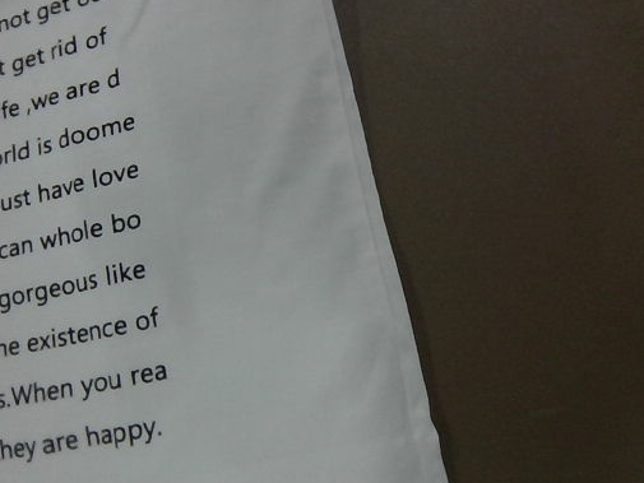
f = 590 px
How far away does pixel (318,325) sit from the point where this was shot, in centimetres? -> About 23.8 cm from the camera.
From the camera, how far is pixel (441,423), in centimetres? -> It's about 22.7 cm away.
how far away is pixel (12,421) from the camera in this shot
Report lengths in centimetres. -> Pixel (12,421) sits about 26.5 cm away.
